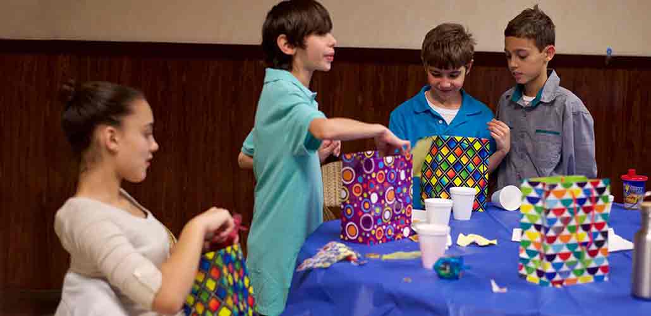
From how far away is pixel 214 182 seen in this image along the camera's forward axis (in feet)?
13.6

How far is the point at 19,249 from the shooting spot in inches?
162

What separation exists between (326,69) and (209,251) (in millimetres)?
896

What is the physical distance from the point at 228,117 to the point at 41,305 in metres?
1.56

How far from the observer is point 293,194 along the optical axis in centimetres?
208

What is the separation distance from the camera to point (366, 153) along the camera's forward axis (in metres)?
1.87

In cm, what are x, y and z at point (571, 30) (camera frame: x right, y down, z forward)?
(146, -76, 404)

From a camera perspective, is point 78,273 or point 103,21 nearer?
point 78,273

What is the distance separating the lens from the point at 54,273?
4.13 metres

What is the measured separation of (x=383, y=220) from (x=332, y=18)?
2.34 m

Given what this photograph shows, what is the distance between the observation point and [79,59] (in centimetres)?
403

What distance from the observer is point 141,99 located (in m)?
1.57

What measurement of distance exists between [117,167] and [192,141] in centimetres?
262

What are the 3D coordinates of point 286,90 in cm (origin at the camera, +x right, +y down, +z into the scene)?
(-12, -20, 205)

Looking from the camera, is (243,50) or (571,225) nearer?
(571,225)

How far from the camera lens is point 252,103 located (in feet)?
13.4

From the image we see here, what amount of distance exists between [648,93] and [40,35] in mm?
3629

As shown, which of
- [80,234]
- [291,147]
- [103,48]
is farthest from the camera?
[103,48]

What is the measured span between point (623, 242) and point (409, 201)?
59 centimetres

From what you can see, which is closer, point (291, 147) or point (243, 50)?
point (291, 147)

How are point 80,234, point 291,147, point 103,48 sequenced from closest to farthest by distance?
point 80,234, point 291,147, point 103,48

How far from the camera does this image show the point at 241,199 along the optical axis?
416 cm

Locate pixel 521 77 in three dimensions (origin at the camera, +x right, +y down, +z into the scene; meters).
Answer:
(0.78, -0.32, 2.70)
